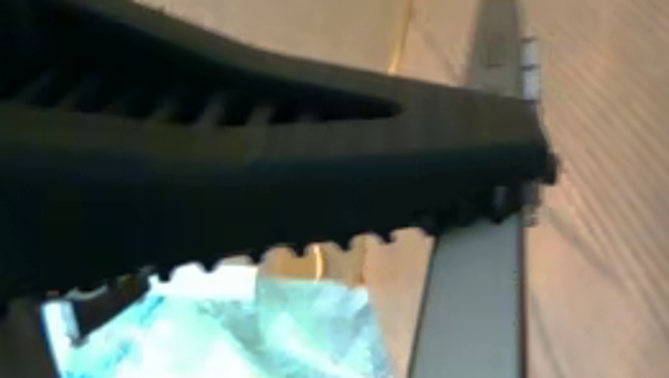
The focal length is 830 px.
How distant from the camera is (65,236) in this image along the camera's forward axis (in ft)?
0.212

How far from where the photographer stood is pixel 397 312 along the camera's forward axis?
2.207 feet

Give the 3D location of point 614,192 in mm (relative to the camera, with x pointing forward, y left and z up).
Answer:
(329, -115, -1)

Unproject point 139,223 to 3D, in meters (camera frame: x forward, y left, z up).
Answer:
(0.066, 0.015, -0.003)

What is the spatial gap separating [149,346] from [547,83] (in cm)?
58.6

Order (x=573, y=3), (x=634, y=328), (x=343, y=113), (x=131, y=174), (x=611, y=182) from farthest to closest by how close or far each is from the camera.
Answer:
(x=573, y=3) → (x=611, y=182) → (x=634, y=328) → (x=343, y=113) → (x=131, y=174)

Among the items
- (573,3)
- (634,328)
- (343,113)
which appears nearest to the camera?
(343,113)

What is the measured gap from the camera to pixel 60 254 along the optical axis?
0.065 meters

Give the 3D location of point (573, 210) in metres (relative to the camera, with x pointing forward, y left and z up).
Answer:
(0.366, -0.109, -0.010)

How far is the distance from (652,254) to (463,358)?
9.32 inches

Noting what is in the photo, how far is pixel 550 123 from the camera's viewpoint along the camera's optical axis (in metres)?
0.400

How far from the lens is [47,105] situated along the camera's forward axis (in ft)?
0.313

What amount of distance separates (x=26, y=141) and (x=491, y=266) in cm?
5.2

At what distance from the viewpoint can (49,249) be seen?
0.212ft

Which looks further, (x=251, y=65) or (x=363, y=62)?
(x=363, y=62)

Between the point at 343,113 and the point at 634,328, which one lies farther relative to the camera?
the point at 634,328

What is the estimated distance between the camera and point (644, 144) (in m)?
0.309

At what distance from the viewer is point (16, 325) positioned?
0.132 metres

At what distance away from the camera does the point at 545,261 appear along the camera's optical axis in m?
0.393

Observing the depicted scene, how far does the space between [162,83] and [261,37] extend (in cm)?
63.0

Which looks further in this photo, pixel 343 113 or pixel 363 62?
pixel 363 62

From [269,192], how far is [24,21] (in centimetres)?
4.4
